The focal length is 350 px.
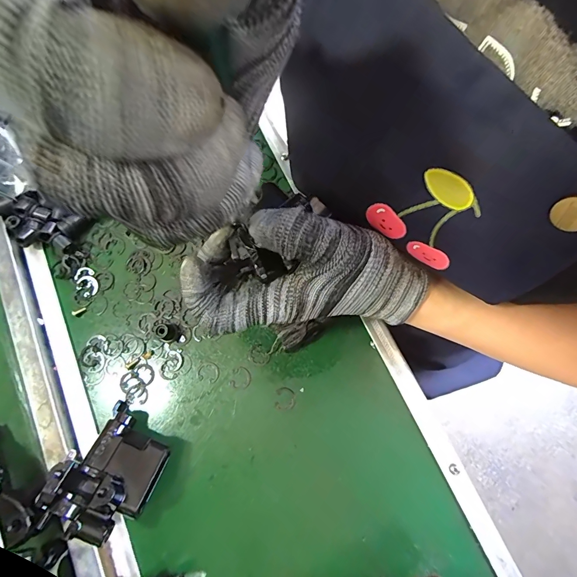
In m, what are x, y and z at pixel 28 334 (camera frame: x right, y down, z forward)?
(-0.224, 0.039, 0.301)

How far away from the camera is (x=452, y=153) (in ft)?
0.52

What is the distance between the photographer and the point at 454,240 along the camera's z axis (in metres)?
0.18

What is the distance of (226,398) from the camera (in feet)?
0.98

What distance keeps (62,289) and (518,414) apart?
113.1cm

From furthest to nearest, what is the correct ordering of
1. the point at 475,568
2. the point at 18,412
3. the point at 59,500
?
the point at 18,412 → the point at 475,568 → the point at 59,500

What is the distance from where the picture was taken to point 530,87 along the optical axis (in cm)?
14.2

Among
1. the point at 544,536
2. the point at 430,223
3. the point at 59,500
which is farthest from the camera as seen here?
the point at 544,536

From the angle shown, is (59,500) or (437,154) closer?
(437,154)

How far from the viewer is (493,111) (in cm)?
14.3

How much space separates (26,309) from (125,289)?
8.2 centimetres

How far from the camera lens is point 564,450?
0.95 meters

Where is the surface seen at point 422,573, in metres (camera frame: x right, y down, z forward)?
(0.098, 0.208, 0.255)

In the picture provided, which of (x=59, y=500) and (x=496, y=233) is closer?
(x=496, y=233)

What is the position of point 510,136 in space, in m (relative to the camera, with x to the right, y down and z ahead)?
(0.091, -0.063, 0.144)

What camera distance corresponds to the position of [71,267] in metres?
0.33

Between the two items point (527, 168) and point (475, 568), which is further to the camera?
point (475, 568)

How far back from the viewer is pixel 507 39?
0.14m

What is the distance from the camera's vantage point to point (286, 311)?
0.671ft

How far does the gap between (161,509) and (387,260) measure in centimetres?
25.4

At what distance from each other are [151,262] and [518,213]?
0.29 meters

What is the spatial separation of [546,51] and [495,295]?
10.9cm
